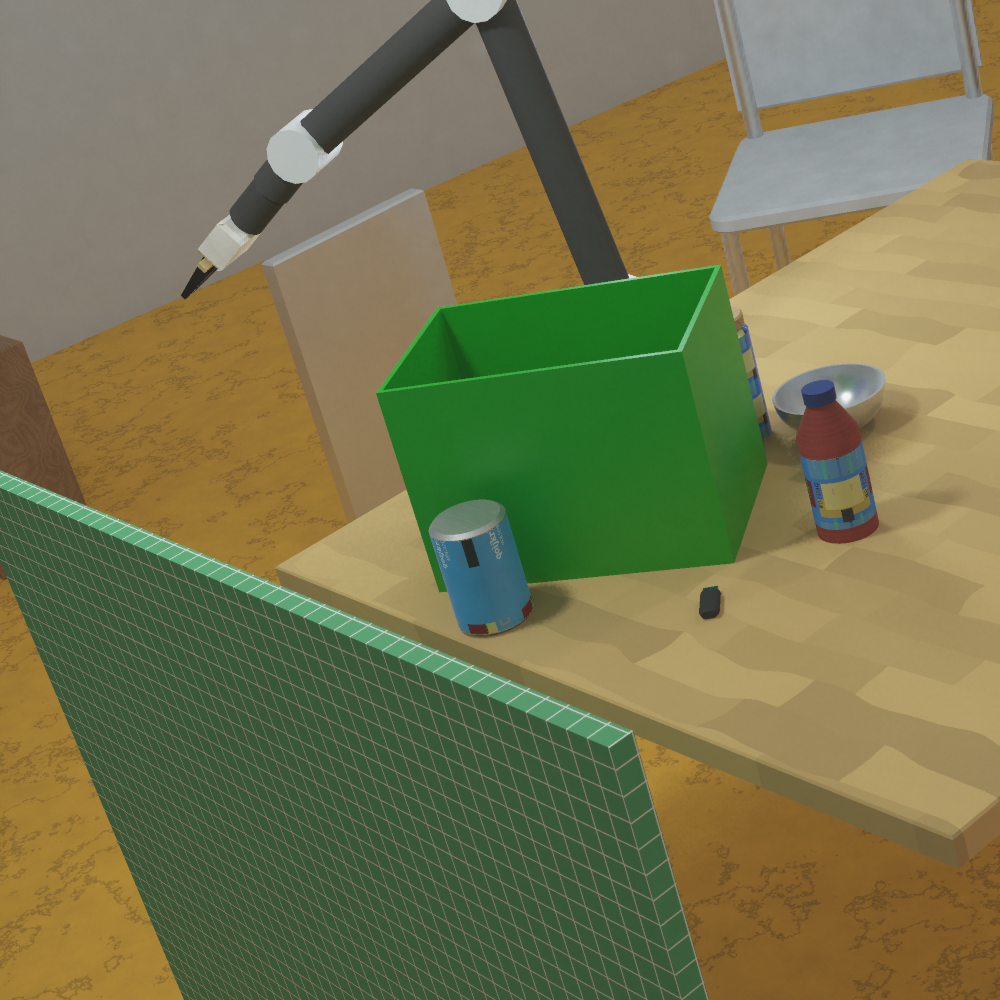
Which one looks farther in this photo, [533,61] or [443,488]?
[533,61]

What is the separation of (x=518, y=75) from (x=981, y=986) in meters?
1.103

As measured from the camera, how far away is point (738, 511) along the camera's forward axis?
6.509ft

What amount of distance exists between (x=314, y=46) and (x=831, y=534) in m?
3.639

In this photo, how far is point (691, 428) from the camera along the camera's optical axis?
1.892 meters

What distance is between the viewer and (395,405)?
196.4cm

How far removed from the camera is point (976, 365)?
2191mm

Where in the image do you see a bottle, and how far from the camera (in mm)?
(835, 467), 1892 mm

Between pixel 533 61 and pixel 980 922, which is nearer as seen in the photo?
pixel 533 61

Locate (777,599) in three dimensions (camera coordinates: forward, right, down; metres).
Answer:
(1.868, 0.249, 0.089)

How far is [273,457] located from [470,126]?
5.613 feet

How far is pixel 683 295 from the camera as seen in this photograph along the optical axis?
6.708 feet

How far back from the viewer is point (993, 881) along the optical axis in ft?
7.968

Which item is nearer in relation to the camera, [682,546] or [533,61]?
[682,546]

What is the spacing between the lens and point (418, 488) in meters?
2.002

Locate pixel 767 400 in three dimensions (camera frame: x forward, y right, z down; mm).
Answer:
(2252, 289, -107)

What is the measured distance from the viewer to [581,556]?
78.35 inches

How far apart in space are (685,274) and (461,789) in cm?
74.9
